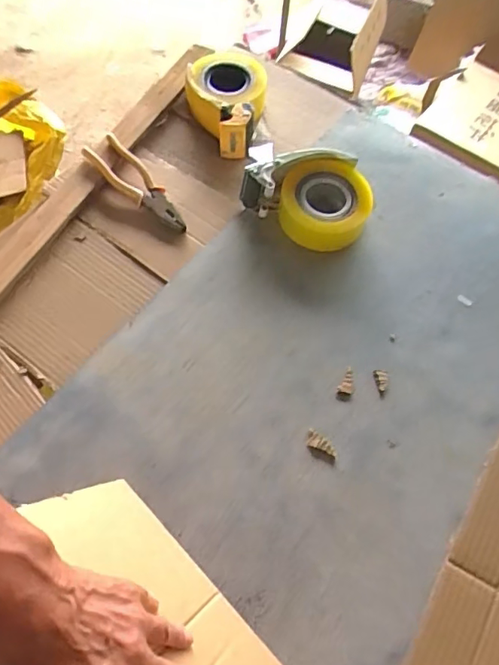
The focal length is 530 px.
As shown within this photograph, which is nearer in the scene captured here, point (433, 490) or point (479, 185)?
point (433, 490)

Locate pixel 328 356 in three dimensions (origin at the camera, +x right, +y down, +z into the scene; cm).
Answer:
(9.7, 2.9, 65.0)

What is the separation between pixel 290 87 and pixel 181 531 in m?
0.71

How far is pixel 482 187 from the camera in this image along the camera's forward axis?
2.563 feet

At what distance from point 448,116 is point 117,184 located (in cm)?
111.2

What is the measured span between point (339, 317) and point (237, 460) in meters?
0.23

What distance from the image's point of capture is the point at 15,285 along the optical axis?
2.312ft

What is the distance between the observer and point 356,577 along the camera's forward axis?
540 millimetres

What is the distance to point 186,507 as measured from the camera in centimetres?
57.0

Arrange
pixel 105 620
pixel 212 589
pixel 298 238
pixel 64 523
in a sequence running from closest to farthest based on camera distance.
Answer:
1. pixel 105 620
2. pixel 64 523
3. pixel 212 589
4. pixel 298 238

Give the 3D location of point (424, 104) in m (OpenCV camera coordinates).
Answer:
(0.549, -0.715, 1.673)

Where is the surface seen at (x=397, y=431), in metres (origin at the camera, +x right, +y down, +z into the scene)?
(0.173, 0.116, 0.619)

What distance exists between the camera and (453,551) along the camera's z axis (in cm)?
55.4

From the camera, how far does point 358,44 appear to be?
1388 millimetres

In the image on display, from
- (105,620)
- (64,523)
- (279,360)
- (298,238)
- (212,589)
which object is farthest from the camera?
(298,238)

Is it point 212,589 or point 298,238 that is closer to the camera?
point 212,589

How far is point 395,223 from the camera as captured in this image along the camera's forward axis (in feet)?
2.46

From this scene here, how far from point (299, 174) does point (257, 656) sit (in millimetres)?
565

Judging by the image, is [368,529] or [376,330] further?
[376,330]

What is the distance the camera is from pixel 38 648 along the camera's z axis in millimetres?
308

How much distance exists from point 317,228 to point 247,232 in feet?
0.33

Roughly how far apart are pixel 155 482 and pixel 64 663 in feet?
0.89

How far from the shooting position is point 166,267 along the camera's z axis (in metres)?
0.71
